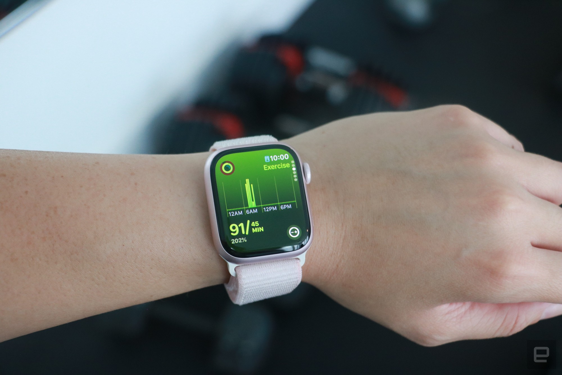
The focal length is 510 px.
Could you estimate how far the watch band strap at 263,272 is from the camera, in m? Approx. 0.185 m.
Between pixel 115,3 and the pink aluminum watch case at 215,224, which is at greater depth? Pixel 115,3.
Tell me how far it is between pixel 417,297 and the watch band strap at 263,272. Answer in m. Approx. 0.057 m.
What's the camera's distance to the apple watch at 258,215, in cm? Approx. 18.7 cm.
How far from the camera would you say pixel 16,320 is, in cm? Approx. 17.2 cm.
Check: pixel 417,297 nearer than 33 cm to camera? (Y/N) Y.
